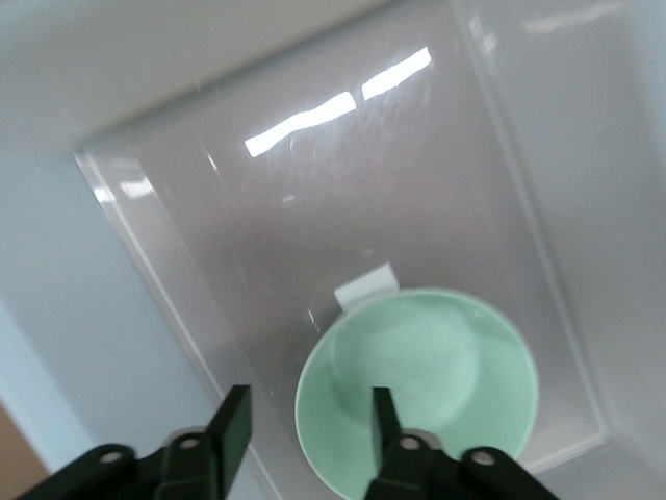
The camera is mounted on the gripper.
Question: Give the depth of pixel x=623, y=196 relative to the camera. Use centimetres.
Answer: 22.4 cm

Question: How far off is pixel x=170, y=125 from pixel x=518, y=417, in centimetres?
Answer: 23.2 cm

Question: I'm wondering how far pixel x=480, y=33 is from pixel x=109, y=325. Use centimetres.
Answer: 24.7 cm

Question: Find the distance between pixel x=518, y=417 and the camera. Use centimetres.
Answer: 20.7 cm

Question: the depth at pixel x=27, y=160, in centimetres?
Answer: 20.0 cm

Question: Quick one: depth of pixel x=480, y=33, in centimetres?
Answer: 20.2 cm

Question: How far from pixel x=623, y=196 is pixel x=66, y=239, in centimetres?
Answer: 30.3 cm

